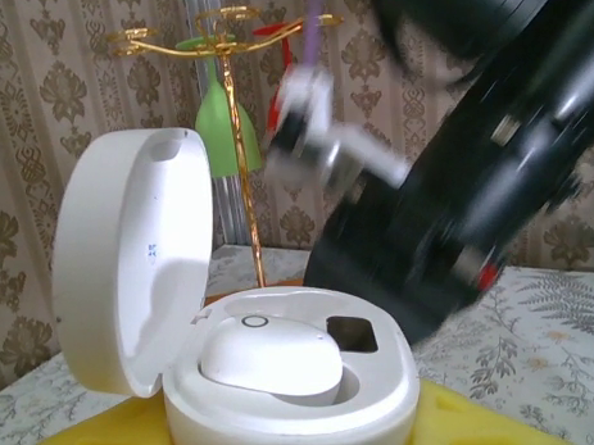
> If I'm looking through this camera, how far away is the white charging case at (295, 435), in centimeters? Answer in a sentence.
The camera sees the white charging case at (295, 435) at a depth of 6.0 cm.
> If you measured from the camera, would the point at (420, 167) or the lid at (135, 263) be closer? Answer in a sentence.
Of the point at (420, 167) and the lid at (135, 263), the camera is closer to the lid at (135, 263).
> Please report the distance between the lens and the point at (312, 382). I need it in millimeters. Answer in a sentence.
From where the picture was taken, the point at (312, 382) is about 66 mm away.
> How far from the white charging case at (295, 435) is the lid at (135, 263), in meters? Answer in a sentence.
The estimated distance from the white charging case at (295, 435) to the lid at (135, 263) is 0.038 m.
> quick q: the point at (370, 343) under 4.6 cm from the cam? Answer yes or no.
no
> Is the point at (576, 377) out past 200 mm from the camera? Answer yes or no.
yes
